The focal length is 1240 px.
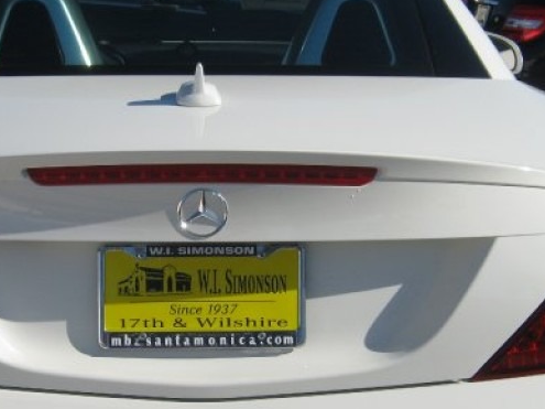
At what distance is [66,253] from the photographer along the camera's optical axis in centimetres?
222

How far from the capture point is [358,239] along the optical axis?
7.34 ft

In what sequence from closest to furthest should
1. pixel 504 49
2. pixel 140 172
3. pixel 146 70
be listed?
pixel 140 172 → pixel 146 70 → pixel 504 49

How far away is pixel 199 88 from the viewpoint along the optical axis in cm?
249

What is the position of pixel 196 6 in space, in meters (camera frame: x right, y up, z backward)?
(-0.24, 0.62, -3.89)

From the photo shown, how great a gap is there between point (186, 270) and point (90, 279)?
176 millimetres

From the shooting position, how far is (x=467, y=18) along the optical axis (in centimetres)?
334

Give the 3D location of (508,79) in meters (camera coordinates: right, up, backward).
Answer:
(0.57, 0.30, -3.08)

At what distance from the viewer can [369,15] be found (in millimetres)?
3309

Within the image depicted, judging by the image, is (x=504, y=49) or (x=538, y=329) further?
(x=504, y=49)

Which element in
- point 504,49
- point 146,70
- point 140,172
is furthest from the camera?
point 504,49

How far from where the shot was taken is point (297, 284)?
2.25m

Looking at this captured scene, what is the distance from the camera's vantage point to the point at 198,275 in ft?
7.35

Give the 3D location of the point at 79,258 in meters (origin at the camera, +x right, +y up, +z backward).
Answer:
(-0.35, -0.10, -2.23)

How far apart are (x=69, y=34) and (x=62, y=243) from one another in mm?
1375

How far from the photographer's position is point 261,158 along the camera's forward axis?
2211mm

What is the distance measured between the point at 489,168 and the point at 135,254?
26.0 inches

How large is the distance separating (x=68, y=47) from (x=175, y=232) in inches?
53.9

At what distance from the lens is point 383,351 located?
2.28 metres

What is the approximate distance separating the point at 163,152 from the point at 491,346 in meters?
0.69

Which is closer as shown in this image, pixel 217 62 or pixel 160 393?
pixel 160 393

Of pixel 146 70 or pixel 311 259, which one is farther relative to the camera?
pixel 146 70

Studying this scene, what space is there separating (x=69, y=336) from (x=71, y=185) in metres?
0.28
